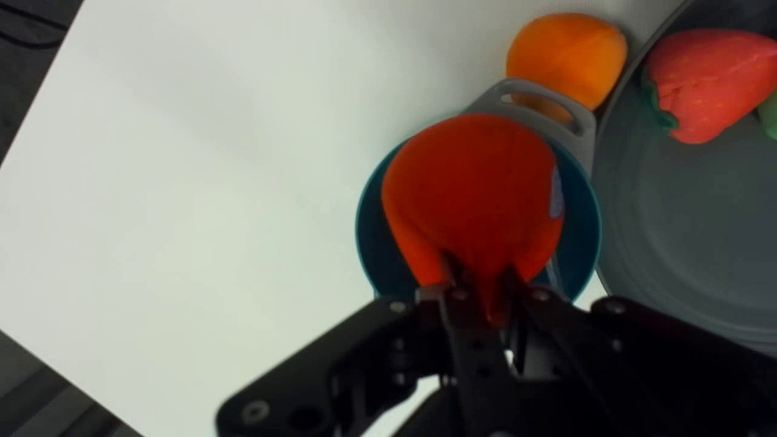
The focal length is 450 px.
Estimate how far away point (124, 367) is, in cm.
37.8
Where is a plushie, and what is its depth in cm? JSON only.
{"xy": [473, 181], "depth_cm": 15.3}
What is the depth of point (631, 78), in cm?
23.6
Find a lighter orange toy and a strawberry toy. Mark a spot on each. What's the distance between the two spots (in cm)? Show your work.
Lighter orange toy: at (567, 57), depth ≈ 21.4 cm
Strawberry toy: at (709, 85), depth ≈ 19.9 cm
Offset in the image plane ≈ 6.0 cm
Depth offset = 21.4 - 19.9 = 1.5 cm
Straight-line distance = √(offset in the image plane² + depth offset²) = √(6.0² + 1.5²) = 6.2 cm
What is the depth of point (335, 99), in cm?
27.8
